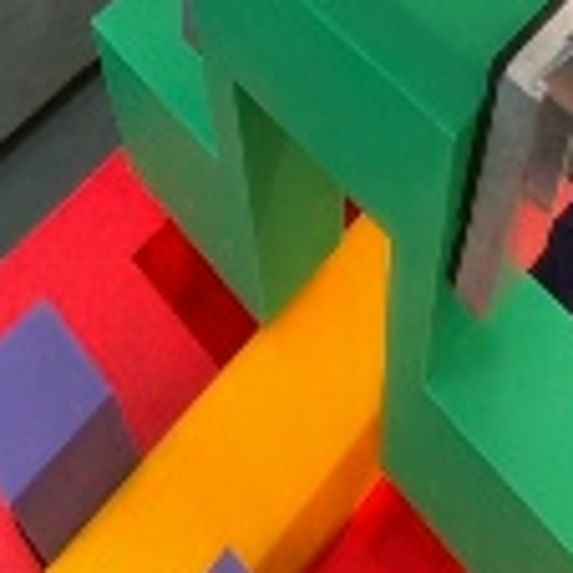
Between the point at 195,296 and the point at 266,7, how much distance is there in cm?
18.0

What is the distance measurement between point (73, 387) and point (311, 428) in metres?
0.06

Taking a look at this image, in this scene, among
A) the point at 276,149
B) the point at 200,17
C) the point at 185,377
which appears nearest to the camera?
the point at 200,17

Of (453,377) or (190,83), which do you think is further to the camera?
(190,83)

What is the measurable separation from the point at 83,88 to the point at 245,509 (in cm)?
23.4

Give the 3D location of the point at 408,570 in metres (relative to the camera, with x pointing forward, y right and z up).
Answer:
(0.255, 0.039, -0.069)

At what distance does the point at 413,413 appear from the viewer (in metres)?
0.17

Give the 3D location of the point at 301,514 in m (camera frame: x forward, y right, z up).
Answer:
(0.201, 0.004, -0.043)

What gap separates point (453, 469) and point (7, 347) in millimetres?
108

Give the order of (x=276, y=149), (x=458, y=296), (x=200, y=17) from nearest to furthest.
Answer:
(x=458, y=296), (x=200, y=17), (x=276, y=149)

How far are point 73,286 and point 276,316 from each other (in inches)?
3.22

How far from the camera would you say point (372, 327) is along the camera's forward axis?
218 mm

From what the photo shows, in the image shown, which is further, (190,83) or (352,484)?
(352,484)

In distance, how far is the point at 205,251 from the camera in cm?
22.8

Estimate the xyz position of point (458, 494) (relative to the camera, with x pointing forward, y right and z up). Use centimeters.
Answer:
(17.1, 3.7, -3.4)

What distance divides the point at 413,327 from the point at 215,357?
165mm

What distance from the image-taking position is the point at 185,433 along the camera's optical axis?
210mm

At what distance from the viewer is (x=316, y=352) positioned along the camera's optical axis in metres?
0.22

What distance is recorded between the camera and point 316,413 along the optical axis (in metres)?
0.21

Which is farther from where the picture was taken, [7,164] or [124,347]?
[7,164]

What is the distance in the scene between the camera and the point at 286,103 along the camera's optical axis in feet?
0.48

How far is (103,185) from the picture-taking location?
28.4 cm

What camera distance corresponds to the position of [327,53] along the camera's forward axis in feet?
0.41
